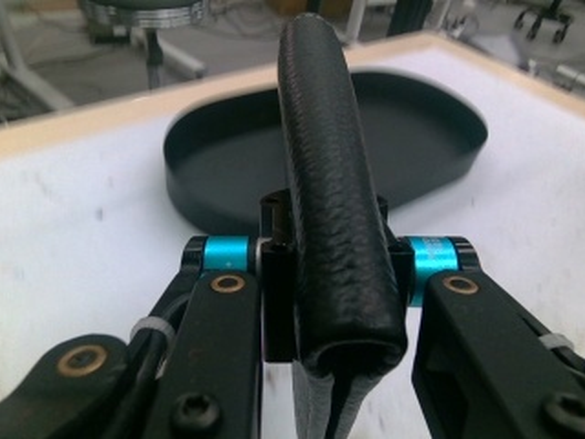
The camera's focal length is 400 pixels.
**how far is the point at (276, 171) from the black tray at (436, 117) in real life
Use a full sentence.**
The direct distance between the black tray at (436, 117) and the point at (276, 171) works out to 0.193 m.

**how far is the point at (408, 128) from the point at (203, 130) in real life
Use a full sentence.**
The direct distance between the point at (203, 130) and the point at (408, 128) works out to 0.204 m.

**how far is the point at (507, 185) from the point at (245, 48) in real life
Use a full sentence.**
The direct distance between the point at (245, 48) and the point at (507, 185) works out to 1.972 m.

